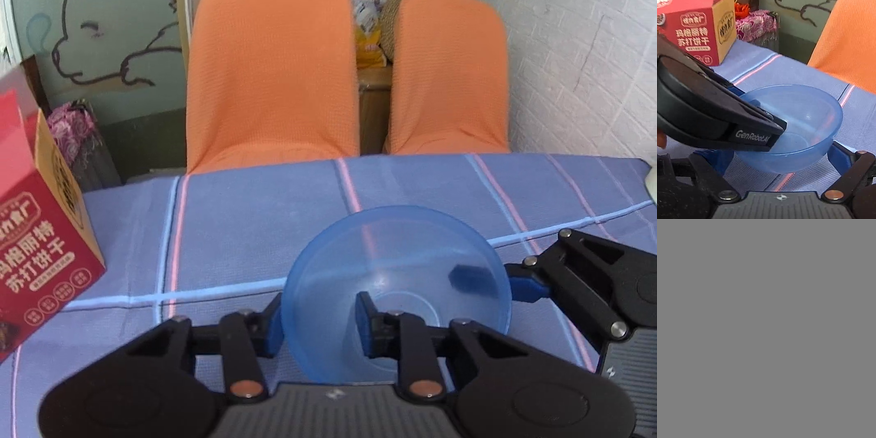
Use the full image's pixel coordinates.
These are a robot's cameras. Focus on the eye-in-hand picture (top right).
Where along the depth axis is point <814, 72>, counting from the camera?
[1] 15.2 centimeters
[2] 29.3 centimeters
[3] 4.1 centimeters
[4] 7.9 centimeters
[2]
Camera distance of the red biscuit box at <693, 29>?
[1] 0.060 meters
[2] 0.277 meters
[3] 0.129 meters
[2]
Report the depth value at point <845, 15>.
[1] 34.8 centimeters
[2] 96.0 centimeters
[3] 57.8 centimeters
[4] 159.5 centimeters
[3]
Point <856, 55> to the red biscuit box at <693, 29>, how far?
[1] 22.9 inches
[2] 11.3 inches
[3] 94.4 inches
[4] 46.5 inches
[1]
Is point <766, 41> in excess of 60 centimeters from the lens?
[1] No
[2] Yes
[2]
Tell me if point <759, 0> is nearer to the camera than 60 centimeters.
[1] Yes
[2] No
[2]
